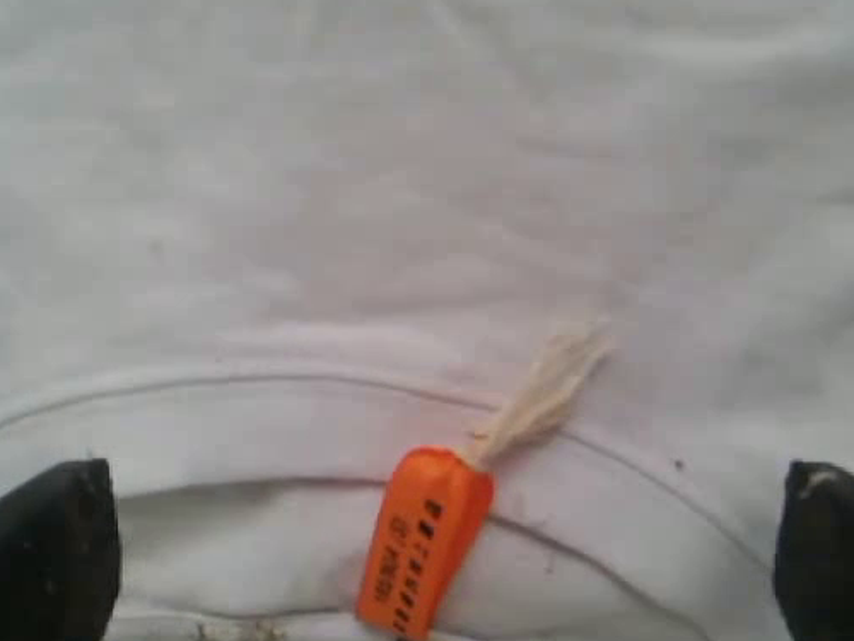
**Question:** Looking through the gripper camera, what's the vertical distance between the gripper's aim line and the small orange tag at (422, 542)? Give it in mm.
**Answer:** 16 millimetres down

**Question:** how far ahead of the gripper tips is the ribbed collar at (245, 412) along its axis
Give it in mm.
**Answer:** 33 millimetres

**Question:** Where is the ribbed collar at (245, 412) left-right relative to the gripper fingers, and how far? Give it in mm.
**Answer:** 37 millimetres to the left

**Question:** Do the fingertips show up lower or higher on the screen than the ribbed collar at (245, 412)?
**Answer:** lower

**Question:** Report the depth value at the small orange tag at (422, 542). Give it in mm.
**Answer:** 141 millimetres

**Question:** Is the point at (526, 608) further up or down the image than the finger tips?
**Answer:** down

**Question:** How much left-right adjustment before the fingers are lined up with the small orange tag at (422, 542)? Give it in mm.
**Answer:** 5 millimetres to the left

